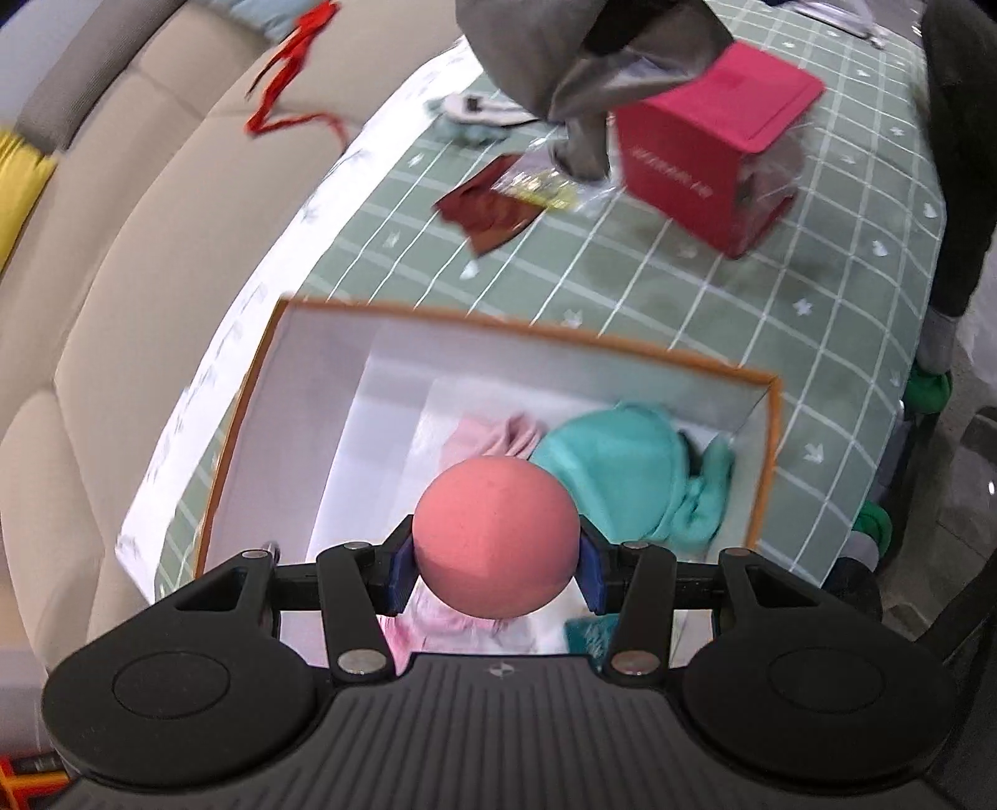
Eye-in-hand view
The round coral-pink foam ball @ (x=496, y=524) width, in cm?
I'd put it at 4.6 cm.

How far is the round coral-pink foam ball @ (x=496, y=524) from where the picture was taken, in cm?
The depth is 12.1 cm.

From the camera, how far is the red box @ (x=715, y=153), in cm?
About 22.5 cm from the camera.

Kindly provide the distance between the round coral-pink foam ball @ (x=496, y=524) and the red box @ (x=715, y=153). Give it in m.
Around 0.249 m.

